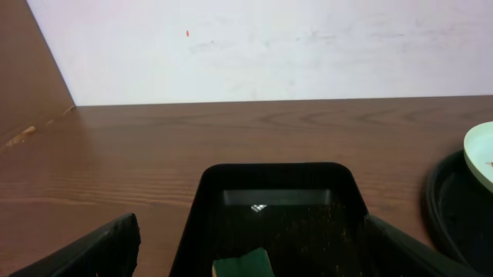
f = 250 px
Q1. Estimate how much forward motion is left before the fingertips draw level with the round black tray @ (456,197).
A1. 17.4 cm.

Q2. how much left or right till im lined up with the round black tray
A2. Right: 25.8 cm.

